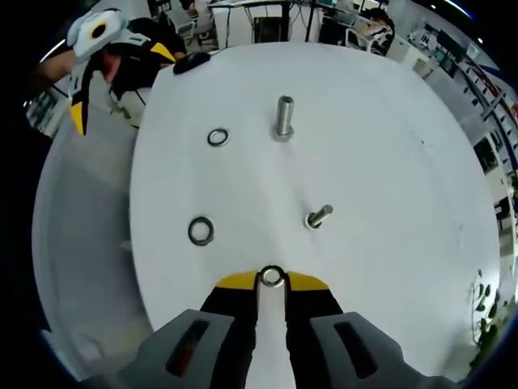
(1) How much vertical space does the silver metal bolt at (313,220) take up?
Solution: Roughly 5.7 cm
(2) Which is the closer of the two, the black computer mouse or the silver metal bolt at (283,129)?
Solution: The silver metal bolt
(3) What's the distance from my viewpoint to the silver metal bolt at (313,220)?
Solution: Roughly 18.0 cm
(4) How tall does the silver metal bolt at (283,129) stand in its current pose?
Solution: Roughly 6.5 cm
